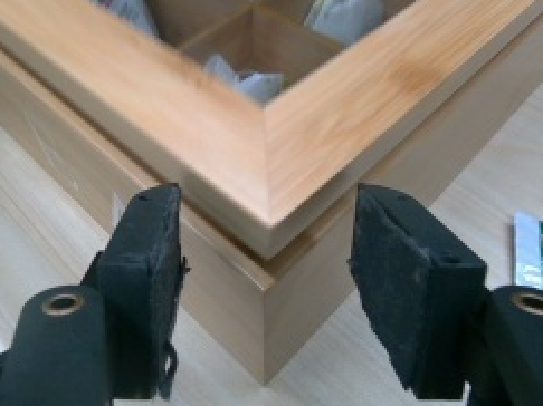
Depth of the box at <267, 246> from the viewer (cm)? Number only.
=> 9.3
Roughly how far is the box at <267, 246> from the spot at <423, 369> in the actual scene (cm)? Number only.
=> 3.3
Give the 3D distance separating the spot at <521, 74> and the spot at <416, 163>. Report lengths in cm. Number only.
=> 9.3
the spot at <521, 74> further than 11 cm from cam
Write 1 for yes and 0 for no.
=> 1
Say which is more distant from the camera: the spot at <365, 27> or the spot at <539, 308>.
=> spot at <365, 27>
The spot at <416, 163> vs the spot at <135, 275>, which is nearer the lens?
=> spot at <135, 275>
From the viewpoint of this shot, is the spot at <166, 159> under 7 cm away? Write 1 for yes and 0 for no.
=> 0
